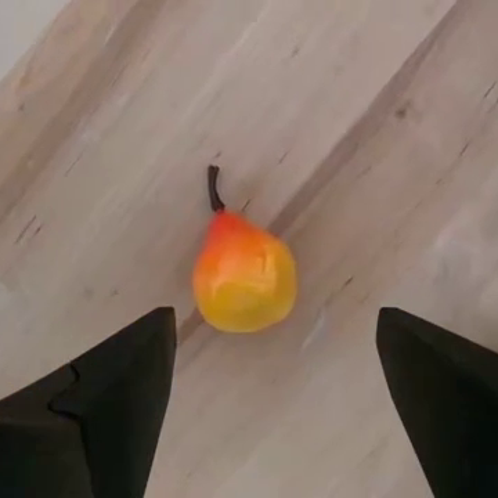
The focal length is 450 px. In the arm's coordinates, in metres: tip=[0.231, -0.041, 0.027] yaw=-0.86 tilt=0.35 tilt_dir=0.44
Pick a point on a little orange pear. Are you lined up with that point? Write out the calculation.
Little orange pear: pixel (242, 274)
Spot straight below the gripper: (270, 321)
Offset right in the image ≈ -0.008 m
Offset up in the image ≈ 0.014 m
Image right, in the arm's axes = (cos(yaw), sin(yaw)) = (cos(-0.86), sin(-0.86)) = (0.652, -0.758)
Image up, in the arm's axes = (-sin(yaw), cos(yaw)) = (0.758, 0.652)
Move = offset right × image right + offset up × image up = -0.008 × (0.652, -0.758) + 0.014 × (0.758, 0.652) = (0.005, 0.015) m
Goal = tip + move = (0.231, -0.041) + (0.005, 0.015) = (0.236, -0.026) m
Distance to move = √(0.005² + 0.015²) = 0.016 m
Lined up (within 0.02 m)? 0.016 < 0.02, so yes
